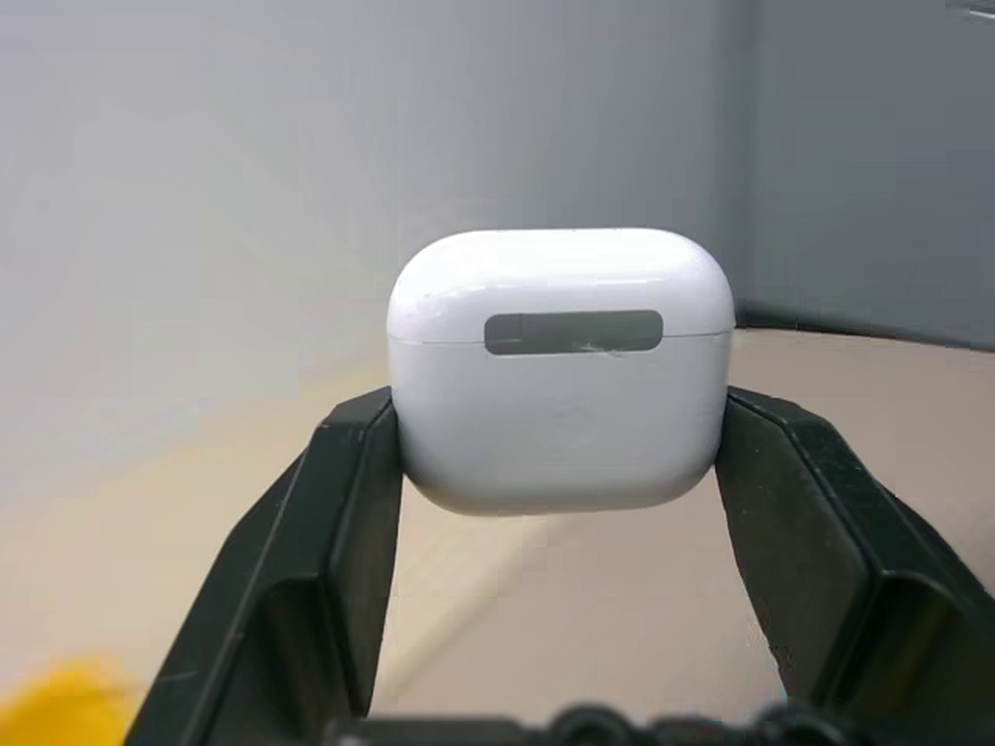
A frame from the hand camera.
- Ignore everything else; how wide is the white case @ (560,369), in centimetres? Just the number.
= 4.8
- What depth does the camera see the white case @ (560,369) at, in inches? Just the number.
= 3.3
